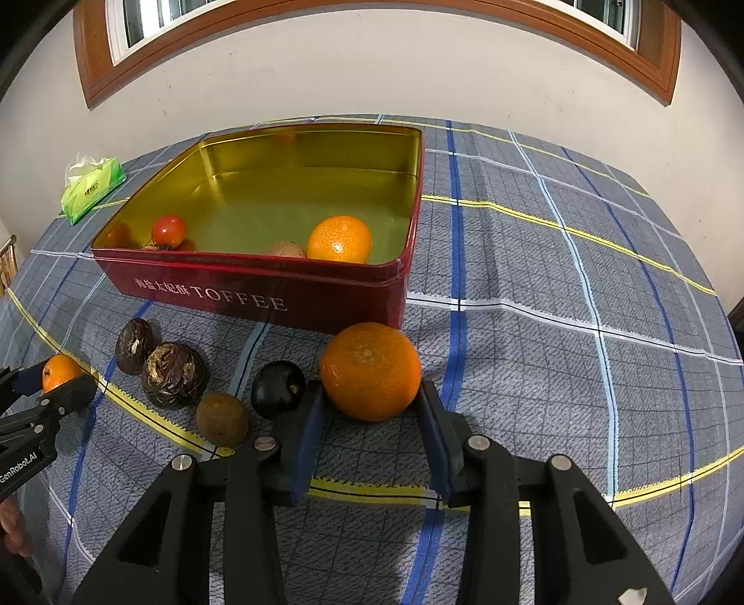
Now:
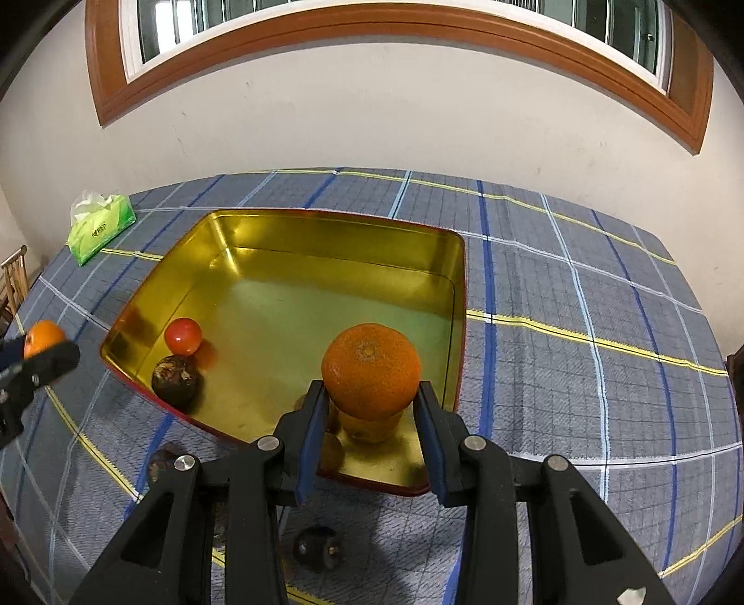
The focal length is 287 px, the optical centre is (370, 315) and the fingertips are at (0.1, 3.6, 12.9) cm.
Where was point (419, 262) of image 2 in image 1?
[388, 166]
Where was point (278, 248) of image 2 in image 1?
[261, 167]
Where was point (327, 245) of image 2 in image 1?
[305, 158]
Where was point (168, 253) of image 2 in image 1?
[157, 175]
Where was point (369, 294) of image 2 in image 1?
[342, 191]
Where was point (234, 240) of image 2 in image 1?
[220, 167]
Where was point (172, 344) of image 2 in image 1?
[158, 237]
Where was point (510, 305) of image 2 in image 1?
[475, 194]
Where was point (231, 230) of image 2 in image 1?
[218, 157]
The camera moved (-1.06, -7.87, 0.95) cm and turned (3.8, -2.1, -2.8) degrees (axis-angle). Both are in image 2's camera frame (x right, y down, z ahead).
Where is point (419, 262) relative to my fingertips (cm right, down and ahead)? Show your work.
In image 1: (388, 166)
Lens distortion: too large to triangulate
Depth by eye ≈ 23.2 cm
Right of the camera = (x − centre x) × depth / focal length = (419 − 370) × 23.2 / 287 = 4.0 cm
Down from the camera = (y − centre y) × depth / focal length = (262 − 315) × 23.2 / 287 = -4.3 cm
From the fingertips = (right, down, depth) − fingertips = (4.0, -4.3, 23.2) − (0.1, 3.6, 12.9) = (3.9, -7.9, 10.3) cm
Between the fingers? no
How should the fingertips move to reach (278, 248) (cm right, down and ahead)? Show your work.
In image 1: (261, 167)
Lens distortion: too large to triangulate
Depth by eye ≈ 25.7 cm
Right of the camera ≈ -8.7 cm
Down from the camera ≈ -6.4 cm
From the fingertips = (right, down, depth) − fingertips = (-8.7, -6.4, 25.7) − (0.1, 3.6, 12.9) = (-8.8, -10.0, 12.8) cm
Between the fingers? no
